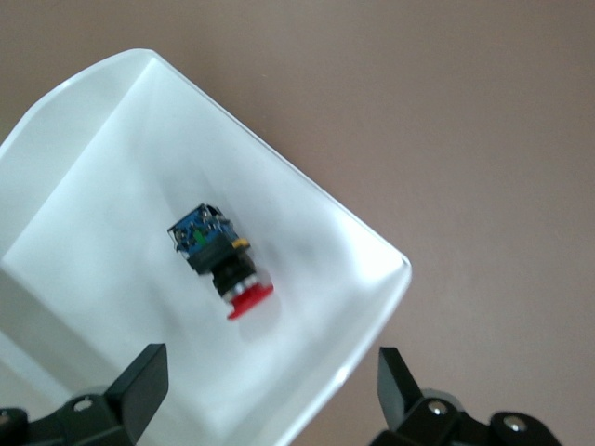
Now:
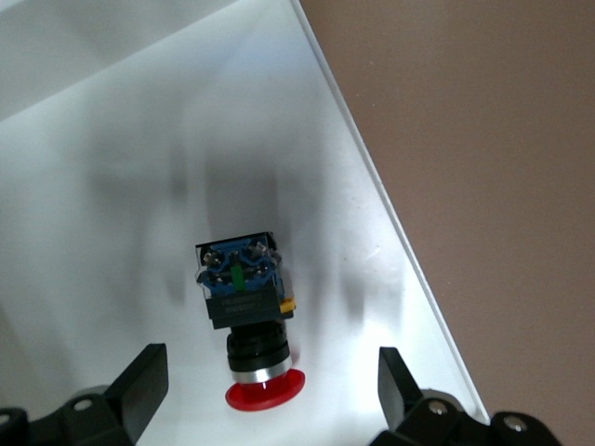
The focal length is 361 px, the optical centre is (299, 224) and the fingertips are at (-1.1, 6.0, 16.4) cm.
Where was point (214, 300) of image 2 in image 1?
[191, 258]
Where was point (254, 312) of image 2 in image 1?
[217, 254]
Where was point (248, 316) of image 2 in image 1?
[215, 257]
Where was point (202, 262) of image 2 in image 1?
[175, 238]
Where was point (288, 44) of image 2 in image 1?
[177, 93]
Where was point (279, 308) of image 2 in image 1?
[232, 245]
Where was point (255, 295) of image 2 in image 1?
[213, 243]
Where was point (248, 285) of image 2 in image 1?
[207, 239]
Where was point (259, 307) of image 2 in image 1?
[219, 249]
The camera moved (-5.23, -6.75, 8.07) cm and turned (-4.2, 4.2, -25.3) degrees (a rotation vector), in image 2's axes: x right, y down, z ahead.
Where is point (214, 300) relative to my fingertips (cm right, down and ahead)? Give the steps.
Match in image 1: (191, 258)
Lens distortion: small
Corrected for the turn = (191, 258) rotated by (4.2, -4.2, 25.3) degrees = (164, 176)
Parallax in y = 176 - 300 = -124 px
Pixels from centre = 176 - 224 = -48 px
Depth = (focal length * move down - pixels from centre * move ahead) / parallax = (361 * (-6.75) - (-48) * 8.07) / (-124) = (-2436.75 - (-387.36)) / (-124) = -2049.39 / (-124) = 16.5 cm
Right of the camera = (x - centre x) * depth / focal length = (214 - 299) * 16.5 / 361 = -3.9 cm
Down from the camera = (y - centre y) * depth / focal length = (300 - 224) * 16.5 / 361 = 3.5 cm
From the fingertips = (right, down, depth) - fingertips = (-3.9, 3.5, 16.5) - (-1.1, 6.0, 16.4) = (-2.8, -2.5, 0.1) cm
Between the fingers? no
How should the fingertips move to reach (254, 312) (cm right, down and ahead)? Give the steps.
Match in image 1: (217, 254)
Lens distortion: small
Corrected for the turn = (217, 254) rotated by (4.2, -4.2, 25.3) degrees = (190, 184)
Parallax in y = 184 - 312 = -128 px
Pixels from centre = 184 - 224 = -40 px
Depth = (focal length * move down - pixels from centre * move ahead) / parallax = (361 * (-6.75) - (-40) * 8.07) / (-128) = (-2436.75 - (-322.8)) / (-128) = -2113.95 / (-128) = 16.5 cm
Right of the camera = (x - centre x) * depth / focal length = (254 - 299) * 16.5 / 361 = -2.1 cm
Down from the camera = (y - centre y) * depth / focal length = (312 - 224) * 16.5 / 361 = 4.0 cm
From the fingertips = (right, down, depth) - fingertips = (-2.1, 4.0, 16.5) - (-1.1, 6.0, 16.4) = (-1.0, -2.0, 0.1) cm
Between the fingers? no
